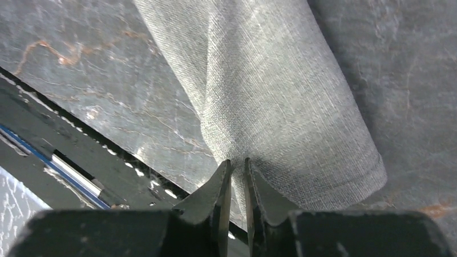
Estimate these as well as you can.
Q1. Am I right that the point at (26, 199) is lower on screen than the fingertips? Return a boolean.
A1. True.

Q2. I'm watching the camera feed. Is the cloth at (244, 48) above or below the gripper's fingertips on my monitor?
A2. In the shot, the cloth at (244, 48) is above the gripper's fingertips.

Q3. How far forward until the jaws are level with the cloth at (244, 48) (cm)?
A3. The cloth at (244, 48): 3.7 cm.

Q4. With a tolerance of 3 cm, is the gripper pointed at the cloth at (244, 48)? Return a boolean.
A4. false

